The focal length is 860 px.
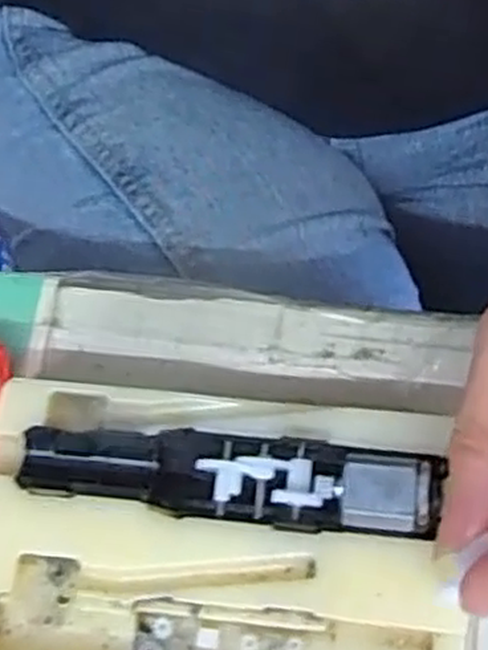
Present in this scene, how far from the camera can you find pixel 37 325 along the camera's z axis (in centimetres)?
28.6

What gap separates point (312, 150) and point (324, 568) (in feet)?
0.600

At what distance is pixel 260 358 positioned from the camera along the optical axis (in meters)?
0.275

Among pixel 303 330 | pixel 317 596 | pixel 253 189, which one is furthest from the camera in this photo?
pixel 253 189

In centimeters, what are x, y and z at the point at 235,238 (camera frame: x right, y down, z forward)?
(-0.3, -3.3, 32.2)

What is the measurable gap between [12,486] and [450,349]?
0.451ft

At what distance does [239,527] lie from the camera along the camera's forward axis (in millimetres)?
241

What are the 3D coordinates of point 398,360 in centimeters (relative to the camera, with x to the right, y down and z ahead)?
(4.9, 1.1, 27.0)

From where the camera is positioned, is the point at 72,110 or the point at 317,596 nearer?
the point at 317,596

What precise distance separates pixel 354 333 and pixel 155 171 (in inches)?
4.28

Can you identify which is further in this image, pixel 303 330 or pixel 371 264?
pixel 371 264

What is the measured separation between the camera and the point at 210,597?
0.239 m

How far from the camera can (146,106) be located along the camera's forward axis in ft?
1.114

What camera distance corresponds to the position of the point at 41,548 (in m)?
0.247

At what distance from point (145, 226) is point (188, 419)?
0.100m

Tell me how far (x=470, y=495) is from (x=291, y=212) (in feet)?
0.539

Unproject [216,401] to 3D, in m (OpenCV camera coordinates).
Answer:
(-0.008, 0.022, 0.253)

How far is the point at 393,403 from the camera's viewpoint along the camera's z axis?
0.873ft

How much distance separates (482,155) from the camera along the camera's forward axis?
390mm

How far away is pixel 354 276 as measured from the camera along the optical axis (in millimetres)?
335

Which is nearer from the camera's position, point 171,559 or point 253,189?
point 171,559

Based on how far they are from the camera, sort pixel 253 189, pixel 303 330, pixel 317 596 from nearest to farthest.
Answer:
1. pixel 317 596
2. pixel 303 330
3. pixel 253 189

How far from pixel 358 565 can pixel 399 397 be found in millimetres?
55
